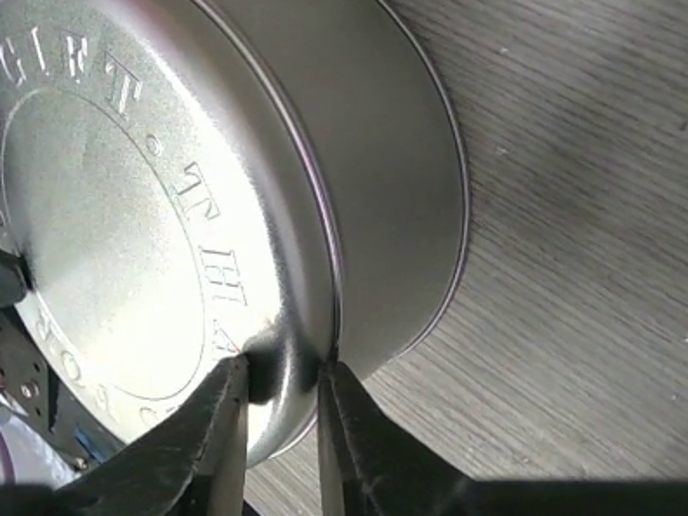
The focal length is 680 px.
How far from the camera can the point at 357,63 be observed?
0.151 metres

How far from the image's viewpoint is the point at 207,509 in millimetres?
72

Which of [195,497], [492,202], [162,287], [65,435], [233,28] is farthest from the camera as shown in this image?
[65,435]

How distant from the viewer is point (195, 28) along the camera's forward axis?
0.430 ft

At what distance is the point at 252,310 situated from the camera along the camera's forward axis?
5.48 inches

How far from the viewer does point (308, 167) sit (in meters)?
0.133

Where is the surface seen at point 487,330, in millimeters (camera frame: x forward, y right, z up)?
(191, 39, -20)

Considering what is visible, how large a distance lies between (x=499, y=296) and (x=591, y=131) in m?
0.050

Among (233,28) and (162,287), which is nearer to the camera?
(233,28)

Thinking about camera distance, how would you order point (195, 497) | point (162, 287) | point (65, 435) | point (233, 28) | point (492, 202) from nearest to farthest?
point (195, 497)
point (233, 28)
point (162, 287)
point (492, 202)
point (65, 435)

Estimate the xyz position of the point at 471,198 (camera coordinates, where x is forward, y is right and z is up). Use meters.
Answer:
(0.179, 0.032, 0.015)

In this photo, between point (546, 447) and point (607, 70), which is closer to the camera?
point (607, 70)

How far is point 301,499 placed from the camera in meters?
0.275

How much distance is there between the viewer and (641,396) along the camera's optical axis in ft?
0.557

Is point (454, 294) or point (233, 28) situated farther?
point (454, 294)

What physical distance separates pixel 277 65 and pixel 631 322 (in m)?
0.101

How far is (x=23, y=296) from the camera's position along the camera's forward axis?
0.199 m

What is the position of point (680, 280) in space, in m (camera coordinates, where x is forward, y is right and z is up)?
(0.155, 0.074, -0.005)

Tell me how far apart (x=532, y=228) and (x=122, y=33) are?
0.344 feet

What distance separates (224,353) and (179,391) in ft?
0.081

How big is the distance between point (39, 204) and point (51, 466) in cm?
32.0

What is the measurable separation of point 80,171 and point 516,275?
11.2 cm

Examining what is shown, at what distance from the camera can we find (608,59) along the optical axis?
14.8cm
